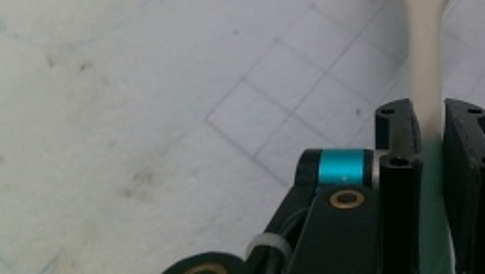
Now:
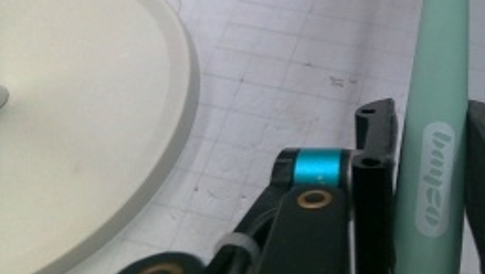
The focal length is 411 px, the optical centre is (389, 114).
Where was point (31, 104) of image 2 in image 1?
out of view
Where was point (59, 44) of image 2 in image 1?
out of view
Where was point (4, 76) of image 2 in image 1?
out of view
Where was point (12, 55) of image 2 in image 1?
out of view
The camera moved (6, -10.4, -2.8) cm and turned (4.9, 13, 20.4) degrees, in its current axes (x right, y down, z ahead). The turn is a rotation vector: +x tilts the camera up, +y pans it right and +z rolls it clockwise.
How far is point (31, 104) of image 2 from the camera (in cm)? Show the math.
Same point in image 1: out of view, so can't triangulate
Depth ~ 21.6 cm
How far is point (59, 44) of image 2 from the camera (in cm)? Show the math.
Same point in image 1: out of view, so can't triangulate
Depth ~ 23.4 cm
